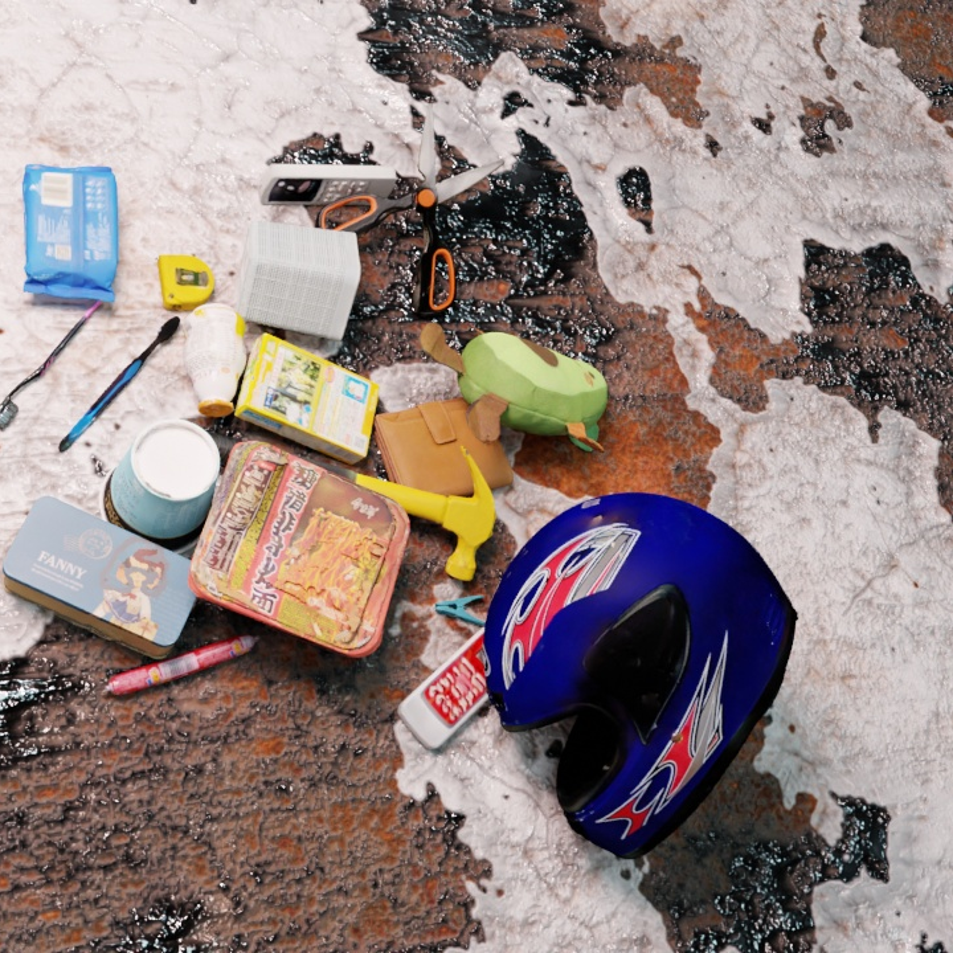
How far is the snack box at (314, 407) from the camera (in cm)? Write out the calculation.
Endpoints: (244, 373), (372, 428)
Real size ≈ 14.1 cm
Size in pixels = √((372 − 244)² + (428 − 373)²) = 139 px
Focal length ≈ 1210 px
Distance = focal length × real size / size in pixels = 1210 × 14.1 / 139 = 122.7 cm
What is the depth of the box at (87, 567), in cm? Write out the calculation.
Endpoints: (14, 538), (188, 618)
Real size ≈ 17.3 cm
Size in pixels = √((188 − 14)² + (618 − 538)²) = 192 px
Distance = focal length × real size / size in pixels = 1210 × 17.3 / 192 = 109.0 cm
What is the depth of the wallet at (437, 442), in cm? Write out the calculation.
Endpoints: (378, 446), (502, 446)
Real size ≈ 13.0 cm
Size in pixels = 502 − 378 = 124 px
Distance = focal length × real size / size in pixels = 1210 × 13.0 / 124 = 126.9 cm
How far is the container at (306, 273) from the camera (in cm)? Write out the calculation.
Endpoints: (240, 269), (357, 288)
Real size ≈ 12.2 cm
Size in pixels = √((357 − 240)² + (288 − 269)²) = 119 px
Distance = focal length × real size / size in pixels = 1210 × 12.2 / 119 = 124.1 cm
